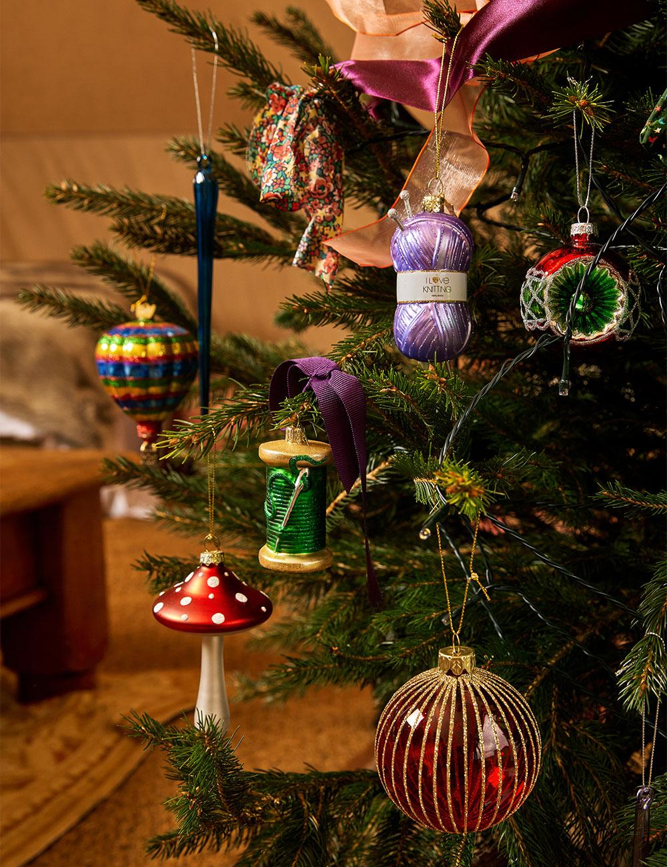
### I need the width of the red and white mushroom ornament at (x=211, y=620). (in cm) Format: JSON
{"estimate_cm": 6.2}

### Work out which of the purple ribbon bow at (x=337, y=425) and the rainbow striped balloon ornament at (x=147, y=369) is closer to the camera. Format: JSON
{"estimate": "purple ribbon bow"}

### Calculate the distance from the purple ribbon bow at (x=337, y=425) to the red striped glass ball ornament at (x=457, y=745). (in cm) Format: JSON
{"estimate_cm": 16.4}

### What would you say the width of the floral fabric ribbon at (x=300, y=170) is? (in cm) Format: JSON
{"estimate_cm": 5.3}

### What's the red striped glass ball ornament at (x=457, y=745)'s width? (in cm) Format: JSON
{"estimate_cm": 8.0}

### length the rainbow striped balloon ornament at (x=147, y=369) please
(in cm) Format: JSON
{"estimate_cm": 10.1}

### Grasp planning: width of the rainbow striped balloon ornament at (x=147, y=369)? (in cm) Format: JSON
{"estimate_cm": 6.7}

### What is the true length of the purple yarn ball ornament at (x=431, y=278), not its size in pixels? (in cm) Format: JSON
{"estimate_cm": 8.5}

